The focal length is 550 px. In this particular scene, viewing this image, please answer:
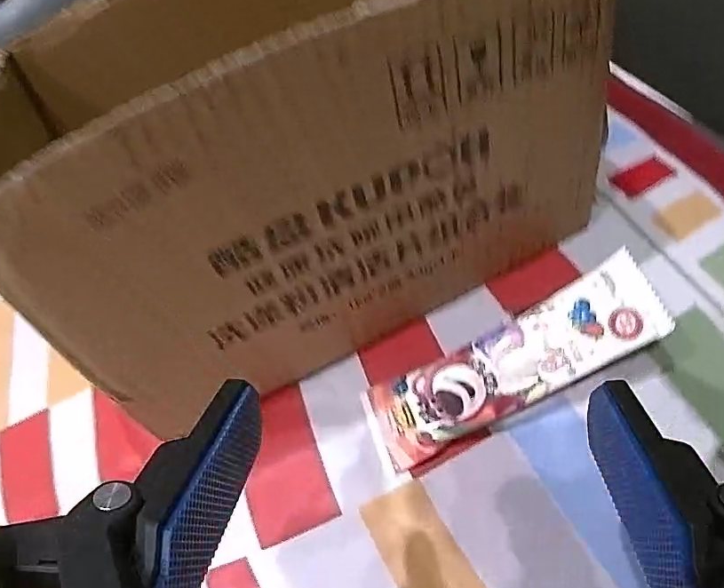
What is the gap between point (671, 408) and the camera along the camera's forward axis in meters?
0.196

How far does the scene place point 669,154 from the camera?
0.904 feet

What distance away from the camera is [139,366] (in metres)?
0.188

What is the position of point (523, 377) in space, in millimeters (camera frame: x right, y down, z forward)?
(61, 33, 200)

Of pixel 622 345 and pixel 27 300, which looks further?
pixel 622 345

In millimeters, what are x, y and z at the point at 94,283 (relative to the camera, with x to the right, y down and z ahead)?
(-83, -2, 154)

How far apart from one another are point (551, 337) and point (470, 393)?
0.038 metres

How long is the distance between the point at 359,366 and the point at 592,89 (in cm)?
15.2

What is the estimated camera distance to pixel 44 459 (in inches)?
9.64

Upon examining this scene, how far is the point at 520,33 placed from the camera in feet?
0.493

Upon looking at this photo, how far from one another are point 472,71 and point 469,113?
16mm

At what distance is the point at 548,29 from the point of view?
0.153 meters

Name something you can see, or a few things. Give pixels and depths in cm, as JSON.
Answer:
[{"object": "open cardboard box", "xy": [288, 167], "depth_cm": 15.5}, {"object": "checked tablecloth", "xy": [458, 558], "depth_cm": 18.4}, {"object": "flat printed snack packet", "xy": [521, 362], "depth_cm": 20.3}]

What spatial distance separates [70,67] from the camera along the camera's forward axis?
22.6cm

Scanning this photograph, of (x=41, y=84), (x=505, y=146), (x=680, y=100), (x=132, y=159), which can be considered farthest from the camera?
(x=680, y=100)

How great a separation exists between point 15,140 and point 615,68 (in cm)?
36.7

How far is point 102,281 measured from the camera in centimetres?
15.5

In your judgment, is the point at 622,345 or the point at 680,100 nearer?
the point at 622,345
